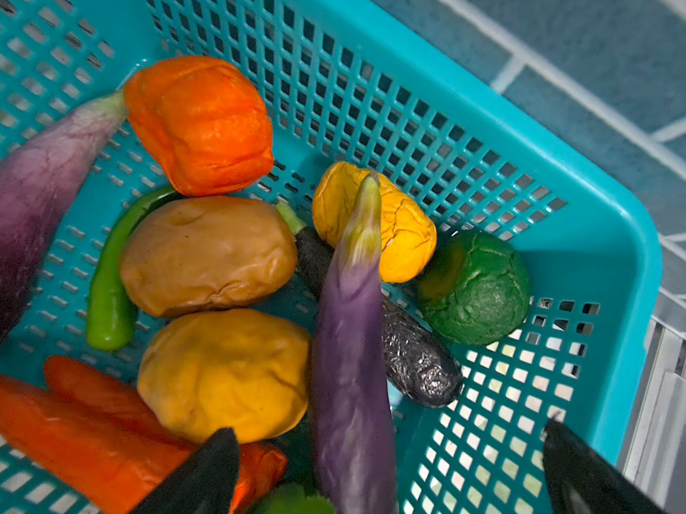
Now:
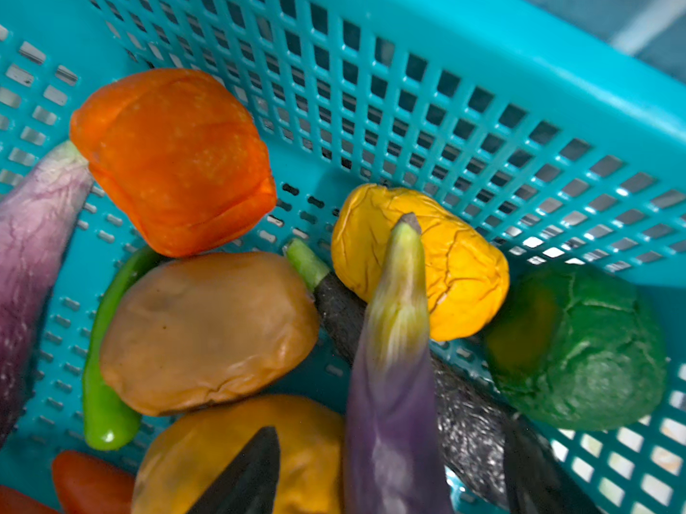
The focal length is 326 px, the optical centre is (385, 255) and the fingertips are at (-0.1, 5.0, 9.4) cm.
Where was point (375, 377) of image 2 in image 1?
[343, 273]
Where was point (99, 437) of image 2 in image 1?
[100, 335]
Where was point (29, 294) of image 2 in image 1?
[50, 214]
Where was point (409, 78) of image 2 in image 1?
[379, 89]
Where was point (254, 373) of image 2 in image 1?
[249, 281]
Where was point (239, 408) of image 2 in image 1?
[232, 311]
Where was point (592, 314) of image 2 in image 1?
[484, 255]
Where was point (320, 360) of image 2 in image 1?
[291, 298]
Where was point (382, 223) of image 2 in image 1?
[352, 186]
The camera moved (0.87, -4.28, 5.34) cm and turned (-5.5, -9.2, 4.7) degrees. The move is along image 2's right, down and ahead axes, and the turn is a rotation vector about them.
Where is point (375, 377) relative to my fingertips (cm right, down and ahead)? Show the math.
In image 1: (343, 273)
Lens distortion: small
With the camera's turn undone = (343, 273) rotated by (5.5, 9.2, -4.7) degrees = (396, 243)
Disparity in y = 243 - 377 = -134 px
Pixels from centre = 243 - 255 = -12 px
Depth = (focal length * move down - pixels from centre * move ahead) / disparity = (326 * (-4.28) - (-12) * 5.34) / (-134) = (-1395.28 - (-64.08)) / (-134) = -1331.2 / (-134) = 9.9 cm
Right of the camera ~ -0.3 cm
Down from the camera ~ 3.5 cm
Offset = (right, down, depth) - fingertips = (-0.3, 3.5, 9.9) - (-0.1, 5.0, 9.4) = (-0.2, -1.5, 0.5) cm
If I closed now, would that point be between the fingertips? maybe
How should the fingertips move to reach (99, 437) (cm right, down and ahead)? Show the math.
In image 1: (100, 335)
Lens distortion: small
With the camera's turn undone = (100, 335) rotated by (5.5, 9.2, -4.7) degrees = (191, 314)
Disparity in y = 314 - 437 = -123 px
Pixels from centre = 314 - 255 = 59 px
Depth = (focal length * move down - pixels from centre * move ahead) / disparity = (326 * (-4.28) - 59 * 5.34) / (-123) = (-1395.28 - 315.06) / (-123) = -1710.34 / (-123) = 13.9 cm
Right of the camera ~ -12.2 cm
Down from the camera ~ 7.2 cm
Offset = (right, down, depth) - fingertips = (-12.2, 7.2, 13.9) - (-0.1, 5.0, 9.4) = (-12.1, 2.2, 4.5) cm
If I closed now, would that point be between the fingertips? no
